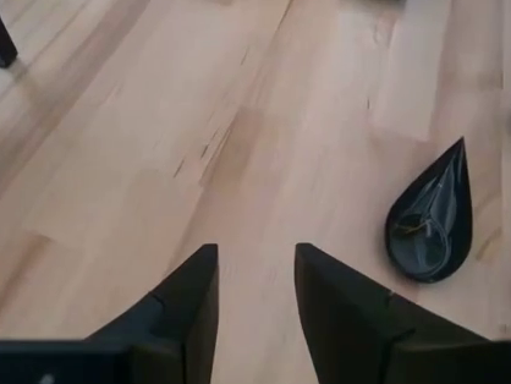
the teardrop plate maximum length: 0.07m
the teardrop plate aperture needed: 0.05m
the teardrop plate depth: 0.23m
